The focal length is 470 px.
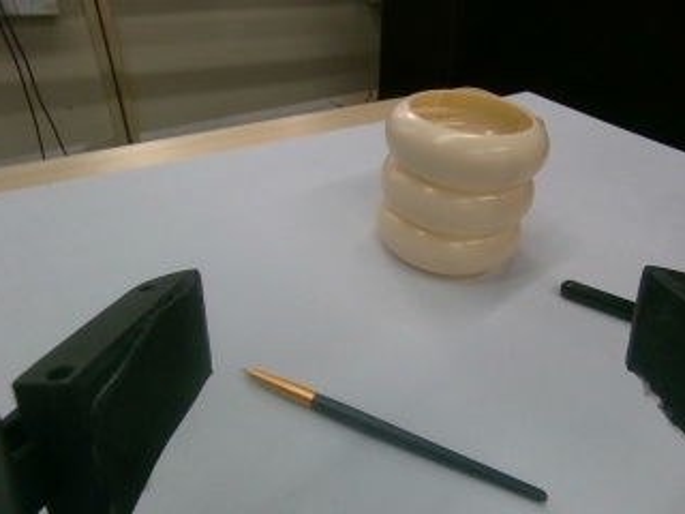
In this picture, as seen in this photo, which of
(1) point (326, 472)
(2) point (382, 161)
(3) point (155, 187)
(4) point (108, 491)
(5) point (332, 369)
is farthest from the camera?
(2) point (382, 161)

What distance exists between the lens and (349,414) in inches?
8.49

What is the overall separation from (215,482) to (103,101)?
145.1 cm

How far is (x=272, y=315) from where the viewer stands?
10.78 inches

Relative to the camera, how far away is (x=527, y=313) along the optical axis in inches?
11.16

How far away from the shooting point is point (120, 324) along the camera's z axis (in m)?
0.07

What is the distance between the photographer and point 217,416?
0.721 feet

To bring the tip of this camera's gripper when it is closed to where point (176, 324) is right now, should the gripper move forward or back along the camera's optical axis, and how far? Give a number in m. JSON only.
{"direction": "back", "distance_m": 0.031}

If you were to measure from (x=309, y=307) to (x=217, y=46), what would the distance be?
1439 millimetres

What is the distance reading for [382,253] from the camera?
327 millimetres

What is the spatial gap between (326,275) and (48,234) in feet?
0.63

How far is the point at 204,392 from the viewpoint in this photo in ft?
0.75

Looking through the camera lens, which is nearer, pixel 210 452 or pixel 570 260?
pixel 210 452

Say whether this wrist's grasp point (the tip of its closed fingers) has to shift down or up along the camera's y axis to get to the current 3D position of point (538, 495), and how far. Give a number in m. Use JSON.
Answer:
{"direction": "down", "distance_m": 0.093}

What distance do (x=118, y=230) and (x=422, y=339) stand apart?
224 mm

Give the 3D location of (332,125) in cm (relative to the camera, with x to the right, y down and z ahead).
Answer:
(-1.1, -15.7, 55.7)

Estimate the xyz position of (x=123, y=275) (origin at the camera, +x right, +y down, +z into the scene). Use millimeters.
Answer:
(-135, 11, 297)

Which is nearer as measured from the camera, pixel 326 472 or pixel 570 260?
pixel 326 472

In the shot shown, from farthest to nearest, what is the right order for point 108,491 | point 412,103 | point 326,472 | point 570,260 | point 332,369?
point 570,260, point 412,103, point 332,369, point 326,472, point 108,491

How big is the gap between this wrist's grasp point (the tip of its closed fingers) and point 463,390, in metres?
0.14

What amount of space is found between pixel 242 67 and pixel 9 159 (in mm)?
722

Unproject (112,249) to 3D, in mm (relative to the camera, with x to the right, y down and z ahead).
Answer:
(-152, -5, 317)

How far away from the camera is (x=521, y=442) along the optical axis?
213 mm

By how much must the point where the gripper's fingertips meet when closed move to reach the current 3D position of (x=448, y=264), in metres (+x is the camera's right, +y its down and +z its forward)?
(0.052, -0.003, 0.184)

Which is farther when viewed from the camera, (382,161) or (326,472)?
(382,161)

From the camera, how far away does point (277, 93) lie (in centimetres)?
167.8

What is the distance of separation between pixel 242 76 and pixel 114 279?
1.44 m
